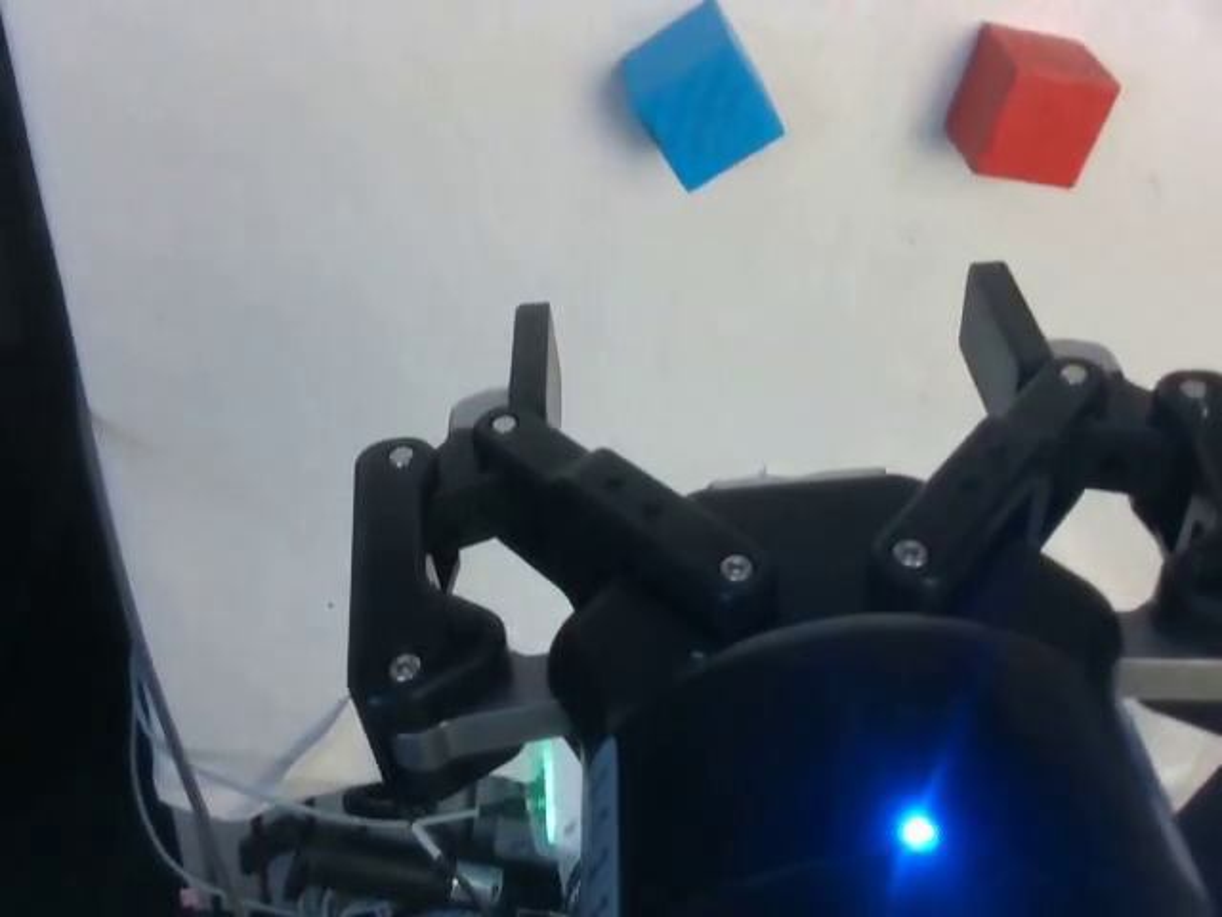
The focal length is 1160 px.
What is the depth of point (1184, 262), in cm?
61.7
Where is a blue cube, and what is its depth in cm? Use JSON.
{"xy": [701, 94], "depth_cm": 48.4}
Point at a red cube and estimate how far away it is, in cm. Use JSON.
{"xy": [1032, 107], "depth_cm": 50.2}
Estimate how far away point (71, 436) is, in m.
0.640
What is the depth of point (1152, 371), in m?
0.664
